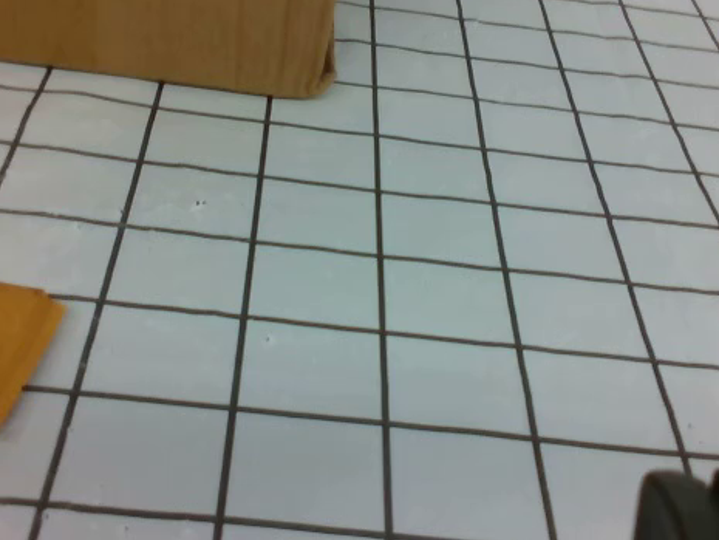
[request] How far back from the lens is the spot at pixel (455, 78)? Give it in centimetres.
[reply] 46.2 centimetres.
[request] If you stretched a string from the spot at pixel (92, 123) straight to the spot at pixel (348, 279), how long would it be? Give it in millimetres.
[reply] 133 millimetres.
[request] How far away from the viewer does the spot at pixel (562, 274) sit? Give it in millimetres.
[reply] 365 millimetres.
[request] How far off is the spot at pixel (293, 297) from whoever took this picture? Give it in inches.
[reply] 13.1 inches.
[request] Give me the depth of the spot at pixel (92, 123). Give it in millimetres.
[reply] 389 millimetres.
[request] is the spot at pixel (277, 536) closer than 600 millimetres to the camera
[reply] Yes.
